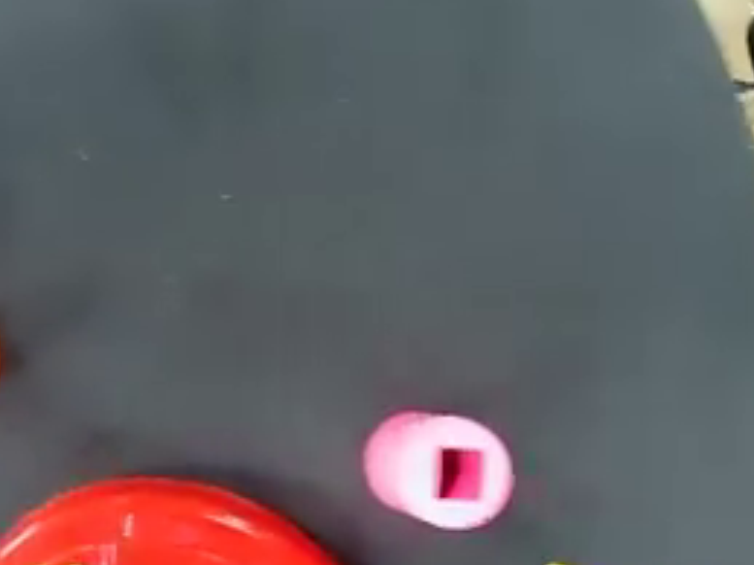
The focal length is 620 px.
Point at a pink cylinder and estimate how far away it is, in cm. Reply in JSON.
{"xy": [441, 470], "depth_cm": 20.3}
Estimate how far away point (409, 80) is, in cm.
25.8
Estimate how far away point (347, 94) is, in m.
0.25
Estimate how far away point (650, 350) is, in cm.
25.7
